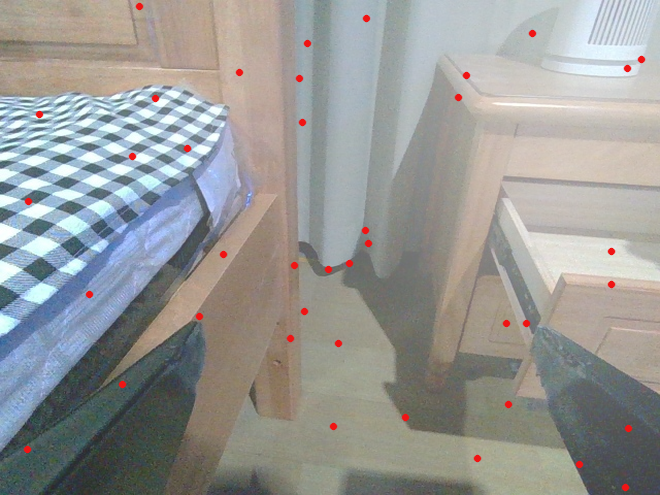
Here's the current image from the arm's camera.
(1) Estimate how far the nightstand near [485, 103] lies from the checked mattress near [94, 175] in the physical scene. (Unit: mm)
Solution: Straight line: 367 millimetres.
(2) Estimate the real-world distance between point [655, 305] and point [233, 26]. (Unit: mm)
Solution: Somewhere around 402 millimetres.
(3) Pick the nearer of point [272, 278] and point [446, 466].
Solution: Point [272, 278] is nearer.
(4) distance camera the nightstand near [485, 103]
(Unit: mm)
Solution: Roughly 423 millimetres.
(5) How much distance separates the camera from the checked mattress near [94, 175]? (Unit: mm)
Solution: Roughly 240 millimetres from the viewpoint.
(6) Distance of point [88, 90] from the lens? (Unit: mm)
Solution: 409 millimetres or so.
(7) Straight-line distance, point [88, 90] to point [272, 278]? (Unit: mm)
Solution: Approximately 265 millimetres.
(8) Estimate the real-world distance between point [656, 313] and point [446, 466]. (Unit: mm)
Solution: Around 401 millimetres, point to point.
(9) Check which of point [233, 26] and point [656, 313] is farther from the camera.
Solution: Point [233, 26] sits farther back.
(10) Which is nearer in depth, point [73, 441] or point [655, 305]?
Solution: Should be point [73, 441].
